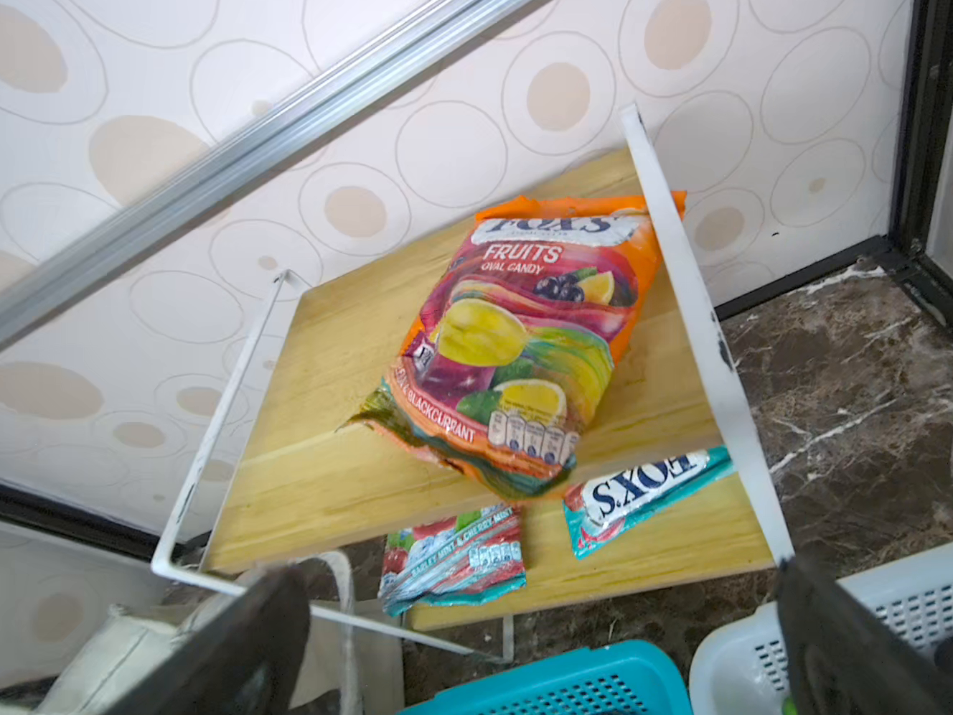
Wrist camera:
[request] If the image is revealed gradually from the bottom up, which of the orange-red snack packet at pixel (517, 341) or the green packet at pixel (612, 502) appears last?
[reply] The orange-red snack packet
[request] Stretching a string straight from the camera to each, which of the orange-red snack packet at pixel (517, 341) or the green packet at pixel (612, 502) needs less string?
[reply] The orange-red snack packet
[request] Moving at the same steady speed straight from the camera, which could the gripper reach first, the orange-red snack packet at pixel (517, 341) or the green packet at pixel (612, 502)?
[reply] The orange-red snack packet
